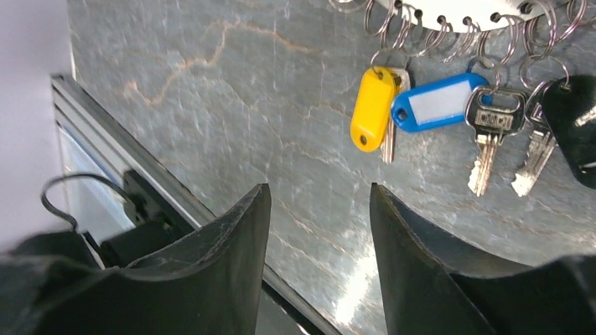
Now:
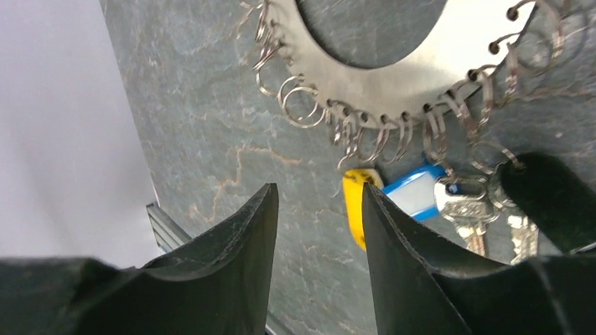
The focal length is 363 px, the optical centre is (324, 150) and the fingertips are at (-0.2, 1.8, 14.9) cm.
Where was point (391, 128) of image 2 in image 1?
[447, 31]
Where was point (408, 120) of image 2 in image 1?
[470, 25]
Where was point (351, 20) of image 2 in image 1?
out of view
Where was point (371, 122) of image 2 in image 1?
[424, 21]
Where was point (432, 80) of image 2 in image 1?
out of view
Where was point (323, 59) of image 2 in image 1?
out of view
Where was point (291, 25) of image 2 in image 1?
out of view
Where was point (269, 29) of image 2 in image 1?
out of view
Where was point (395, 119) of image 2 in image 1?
[453, 22]
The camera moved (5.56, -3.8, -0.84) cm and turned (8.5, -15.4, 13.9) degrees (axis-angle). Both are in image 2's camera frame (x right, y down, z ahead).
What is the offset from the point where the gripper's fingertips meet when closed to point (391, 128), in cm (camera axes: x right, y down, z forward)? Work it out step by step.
In image 1: (447, 31)
Lens distortion: small
With the camera's turn undone = (447, 31) rotated by (-8.5, 15.4, -13.9) degrees = (529, 37)
Disparity in x = 529 - 391 = 138 px
Pixels from centre = 529 - 324 = 205 px
Depth = (focal length * move right - pixels from centre * move ahead) / disparity = (363 * 5.56 - 205 * (-0.84)) / 138 = (2018.28 - (-172.2)) / 138 = 2190.48 / 138 = 15.9 cm
Right of the camera = (x - centre x) * depth / focal length = (391 - 324) * 15.9 / 363 = 2.9 cm
Down from the camera = (y - centre y) * depth / focal length = (128 - 150) * 15.9 / 363 = -1.0 cm
Offset = (right, down, depth) - fingertips = (2.9, -1.0, 15.9) - (-0.2, 1.8, 14.9) = (3.1, -2.8, 1.0) cm
Between the fingers? no
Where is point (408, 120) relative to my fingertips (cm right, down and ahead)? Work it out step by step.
In image 1: (470, 25)
Lens distortion: small
With the camera's turn undone = (470, 25) rotated by (-8.5, 15.4, -13.9) degrees = (554, 23)
Disparity in x = 554 - 408 = 146 px
Pixels from centre = 554 - 324 = 230 px
Depth = (focal length * move right - pixels from centre * move ahead) / disparity = (363 * 5.56 - 230 * (-0.84)) / 146 = (2018.28 - (-193.2)) / 146 = 2211.48 / 146 = 15.1 cm
Right of the camera = (x - centre x) * depth / focal length = (408 - 324) * 15.1 / 363 = 3.5 cm
Down from the camera = (y - centre y) * depth / focal length = (120 - 150) * 15.1 / 363 = -1.2 cm
Offset = (right, down, depth) - fingertips = (3.5, -1.2, 15.1) - (-0.2, 1.8, 14.9) = (3.7, -3.0, 0.2) cm
Between the fingers? no
